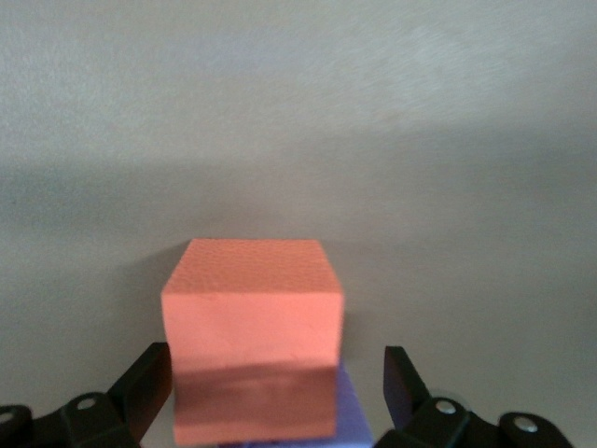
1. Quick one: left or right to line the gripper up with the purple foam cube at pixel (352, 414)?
Right
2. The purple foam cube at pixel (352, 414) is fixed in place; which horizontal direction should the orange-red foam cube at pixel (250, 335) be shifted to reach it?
Right
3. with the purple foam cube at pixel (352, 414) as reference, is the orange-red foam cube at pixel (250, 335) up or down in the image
Up
